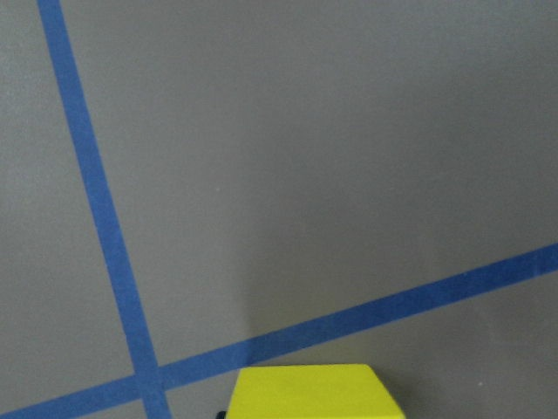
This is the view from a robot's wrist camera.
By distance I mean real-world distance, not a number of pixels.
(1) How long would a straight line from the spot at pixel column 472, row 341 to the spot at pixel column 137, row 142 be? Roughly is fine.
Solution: 6in
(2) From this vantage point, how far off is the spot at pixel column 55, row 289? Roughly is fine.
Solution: 7in
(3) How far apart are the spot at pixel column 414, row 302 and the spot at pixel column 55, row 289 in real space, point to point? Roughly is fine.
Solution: 6in
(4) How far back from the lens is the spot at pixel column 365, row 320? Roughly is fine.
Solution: 6in
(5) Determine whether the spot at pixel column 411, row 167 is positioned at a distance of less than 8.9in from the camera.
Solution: Yep
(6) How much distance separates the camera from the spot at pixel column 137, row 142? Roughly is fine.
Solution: 7in
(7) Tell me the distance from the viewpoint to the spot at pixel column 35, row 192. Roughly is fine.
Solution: 7in
